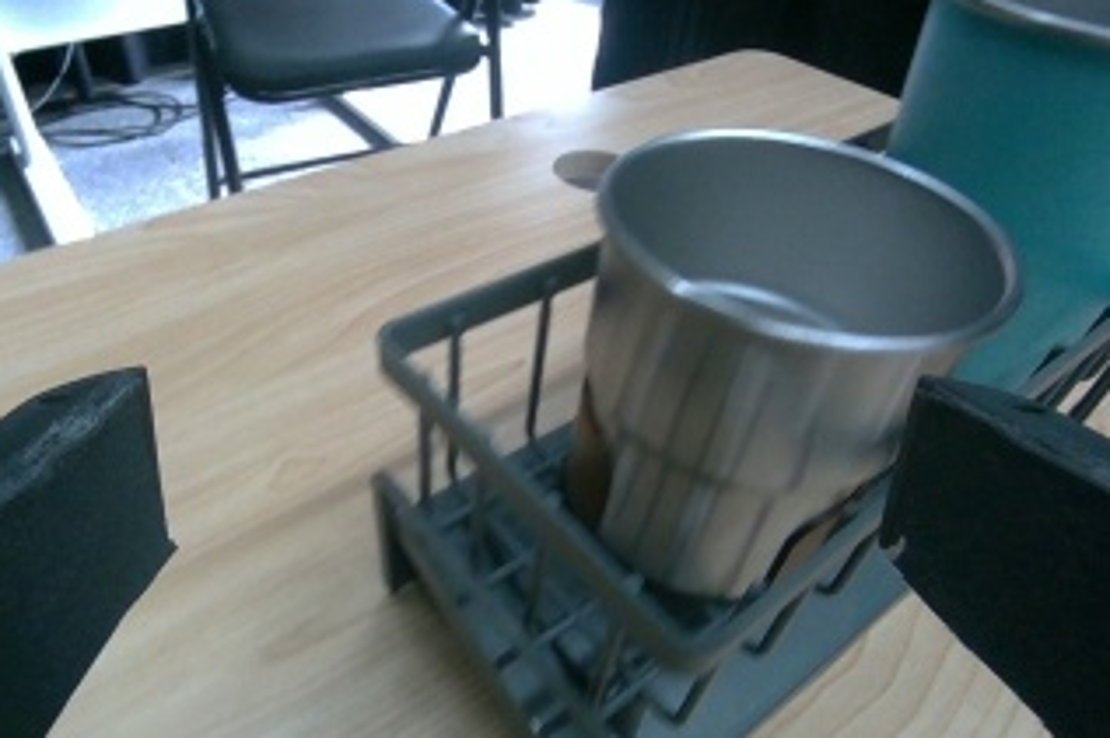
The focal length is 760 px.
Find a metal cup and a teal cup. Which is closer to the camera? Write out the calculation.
Metal cup: at (803, 278), depth ~ 18.6 cm
Teal cup: at (1048, 99), depth ~ 16.1 cm
Depths: 16.1 < 18.6
Answer: teal cup
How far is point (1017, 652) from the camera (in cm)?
7.4
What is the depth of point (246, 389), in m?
0.295
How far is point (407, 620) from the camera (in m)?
0.225
